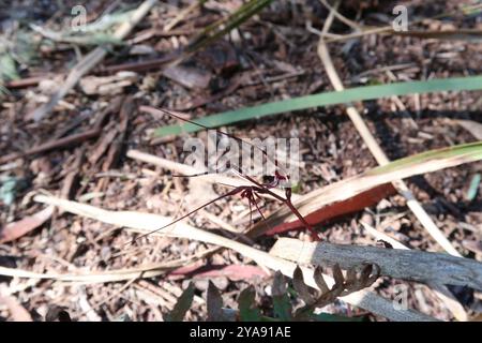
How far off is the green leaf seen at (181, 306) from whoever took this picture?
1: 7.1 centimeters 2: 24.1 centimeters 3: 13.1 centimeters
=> 2
